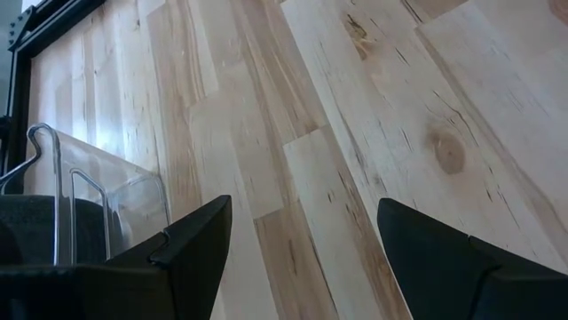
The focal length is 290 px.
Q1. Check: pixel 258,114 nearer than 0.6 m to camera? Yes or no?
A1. yes

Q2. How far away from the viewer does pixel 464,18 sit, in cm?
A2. 21.1 cm

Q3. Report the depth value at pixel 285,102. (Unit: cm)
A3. 25.6 cm

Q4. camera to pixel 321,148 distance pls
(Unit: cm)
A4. 23.1 cm

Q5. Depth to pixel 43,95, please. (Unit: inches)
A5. 17.2 in

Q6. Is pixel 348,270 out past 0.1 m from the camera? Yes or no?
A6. yes

